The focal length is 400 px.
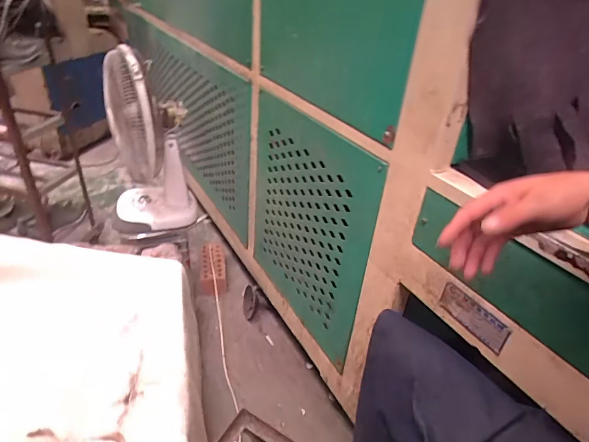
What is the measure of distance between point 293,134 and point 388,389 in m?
0.702

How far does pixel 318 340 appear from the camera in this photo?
1.217m

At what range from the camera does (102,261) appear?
1274 mm

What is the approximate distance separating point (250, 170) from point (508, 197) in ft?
3.516

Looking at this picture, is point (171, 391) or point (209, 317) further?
point (209, 317)

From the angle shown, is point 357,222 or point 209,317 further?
point 209,317

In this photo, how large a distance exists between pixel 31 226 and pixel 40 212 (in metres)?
0.074

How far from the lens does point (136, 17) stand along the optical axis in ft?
7.301

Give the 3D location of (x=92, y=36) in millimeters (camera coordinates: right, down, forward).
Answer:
(-1213, -1106, 2409)

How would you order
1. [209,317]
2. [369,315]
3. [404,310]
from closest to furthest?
[404,310] → [369,315] → [209,317]

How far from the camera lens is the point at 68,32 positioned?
2.243m

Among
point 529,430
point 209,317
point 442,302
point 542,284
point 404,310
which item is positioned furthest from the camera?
point 209,317

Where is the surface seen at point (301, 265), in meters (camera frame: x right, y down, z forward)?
(0.021, 0.134, 1.219)

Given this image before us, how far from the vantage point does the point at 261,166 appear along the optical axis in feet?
4.314

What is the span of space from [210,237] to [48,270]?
0.826m

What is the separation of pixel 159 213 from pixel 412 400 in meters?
1.106

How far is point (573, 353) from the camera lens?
1.790 ft

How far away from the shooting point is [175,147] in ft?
4.461

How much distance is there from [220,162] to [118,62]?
573 millimetres

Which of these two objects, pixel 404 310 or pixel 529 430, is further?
pixel 404 310

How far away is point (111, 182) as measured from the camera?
2312 millimetres

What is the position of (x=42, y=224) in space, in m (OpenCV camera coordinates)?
(-0.972, 0.014, 1.544)

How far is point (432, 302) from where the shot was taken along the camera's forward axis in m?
0.761
